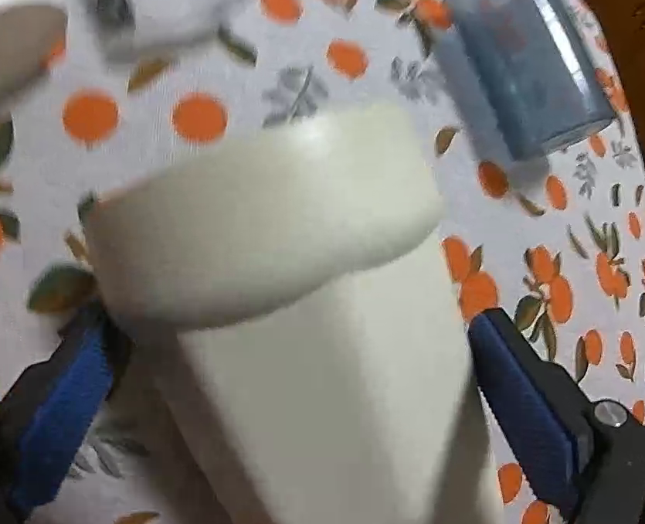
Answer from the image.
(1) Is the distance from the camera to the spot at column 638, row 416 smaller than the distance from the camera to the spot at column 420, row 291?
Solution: No.
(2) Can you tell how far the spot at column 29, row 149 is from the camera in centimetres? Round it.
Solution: 14 cm.
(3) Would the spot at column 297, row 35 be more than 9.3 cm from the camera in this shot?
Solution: Yes.
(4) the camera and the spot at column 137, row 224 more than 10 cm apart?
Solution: No.
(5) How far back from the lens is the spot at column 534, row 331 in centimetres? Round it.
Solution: 22 cm.
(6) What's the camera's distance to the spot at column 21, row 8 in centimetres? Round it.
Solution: 10 cm.
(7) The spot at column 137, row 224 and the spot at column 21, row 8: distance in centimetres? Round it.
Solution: 8 cm.
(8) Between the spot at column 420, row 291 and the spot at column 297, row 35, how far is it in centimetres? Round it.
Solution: 15 cm.
